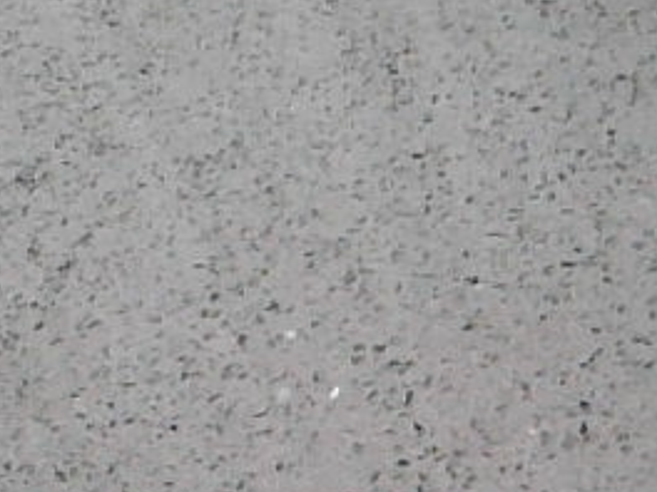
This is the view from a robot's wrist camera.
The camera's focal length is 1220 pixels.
For point (299, 262) and point (230, 26), which is farther from the camera?
[A] point (230, 26)
[B] point (299, 262)
A
Point (446, 33) to point (108, 175), how far?
[A] 5.4 cm
[B] 17.1 cm
[C] 9.6 cm
C
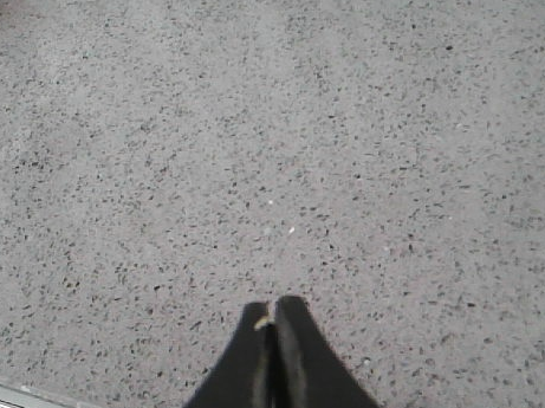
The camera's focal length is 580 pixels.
For point (316, 23) and point (317, 138), which is farther from the camera?
[A] point (316, 23)
[B] point (317, 138)
A
Point (497, 130) to point (317, 138), how far?
[A] 5.6 cm
[B] 8.4 cm
B
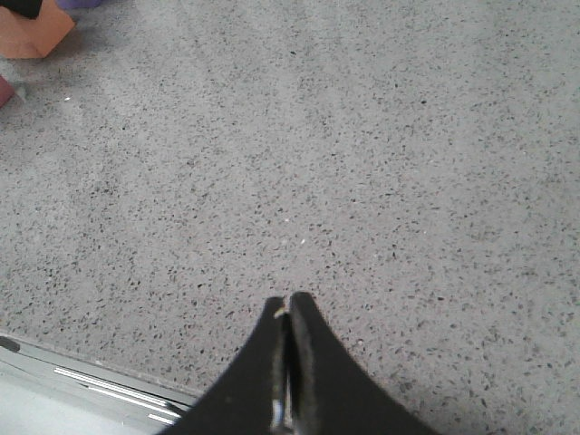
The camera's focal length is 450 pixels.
For point (518, 348) and point (334, 123), which is farther from the camera?
[A] point (334, 123)
[B] point (518, 348)
A
Point (459, 155) to point (23, 178), how far?
[A] 16.9 cm
[B] 32.8 cm
B
